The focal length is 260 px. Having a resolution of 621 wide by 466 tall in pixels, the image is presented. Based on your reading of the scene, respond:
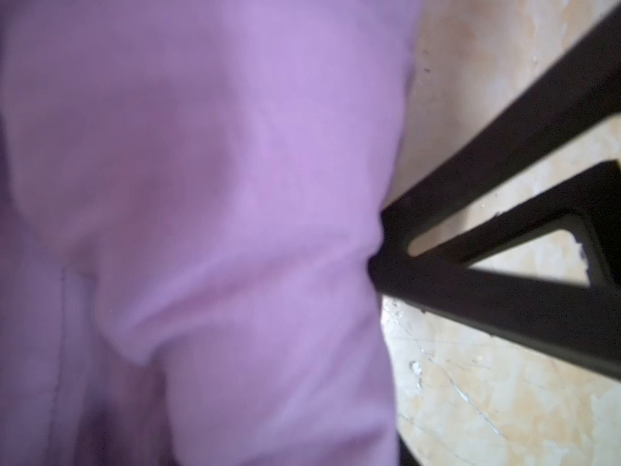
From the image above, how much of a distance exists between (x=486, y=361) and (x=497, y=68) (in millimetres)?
139

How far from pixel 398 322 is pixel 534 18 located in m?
0.17

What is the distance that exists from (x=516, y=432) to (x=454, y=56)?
183 millimetres

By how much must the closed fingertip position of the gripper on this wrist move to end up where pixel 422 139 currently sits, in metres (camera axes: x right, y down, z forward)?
(0.055, -0.090, 0.027)

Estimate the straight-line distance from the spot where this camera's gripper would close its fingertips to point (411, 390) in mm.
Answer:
60

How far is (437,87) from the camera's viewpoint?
12.4 centimetres

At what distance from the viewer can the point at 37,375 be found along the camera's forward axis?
0.07 meters

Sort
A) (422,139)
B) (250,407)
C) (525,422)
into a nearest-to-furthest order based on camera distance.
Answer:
(250,407) < (422,139) < (525,422)

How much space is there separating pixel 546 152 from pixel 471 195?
16mm

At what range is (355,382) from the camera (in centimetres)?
6.7

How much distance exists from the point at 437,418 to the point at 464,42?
0.17m

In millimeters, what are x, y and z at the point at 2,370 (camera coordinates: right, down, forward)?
(-85, 35, 68)

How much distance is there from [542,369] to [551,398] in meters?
0.02

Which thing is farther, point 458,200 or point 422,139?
point 422,139

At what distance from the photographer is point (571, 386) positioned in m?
0.16

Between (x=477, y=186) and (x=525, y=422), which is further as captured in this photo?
(x=525, y=422)

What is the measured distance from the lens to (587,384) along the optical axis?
16.1cm

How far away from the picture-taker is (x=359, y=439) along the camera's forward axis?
0.205ft

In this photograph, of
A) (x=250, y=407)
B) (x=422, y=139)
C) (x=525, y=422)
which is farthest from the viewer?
(x=525, y=422)

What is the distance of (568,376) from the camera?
0.510 ft

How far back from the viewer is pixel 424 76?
0.12 meters

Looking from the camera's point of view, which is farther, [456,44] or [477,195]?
[456,44]

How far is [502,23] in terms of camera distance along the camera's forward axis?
0.14m

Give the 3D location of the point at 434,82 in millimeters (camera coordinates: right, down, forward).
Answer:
(57, -65, 123)

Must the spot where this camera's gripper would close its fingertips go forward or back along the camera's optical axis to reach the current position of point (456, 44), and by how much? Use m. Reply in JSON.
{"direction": "forward", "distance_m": 0.031}

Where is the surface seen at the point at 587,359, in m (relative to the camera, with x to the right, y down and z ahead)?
(0.051, 0.022, 0.051)

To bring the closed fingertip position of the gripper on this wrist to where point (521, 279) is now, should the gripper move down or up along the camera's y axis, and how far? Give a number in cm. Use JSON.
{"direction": "up", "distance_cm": 4.0}
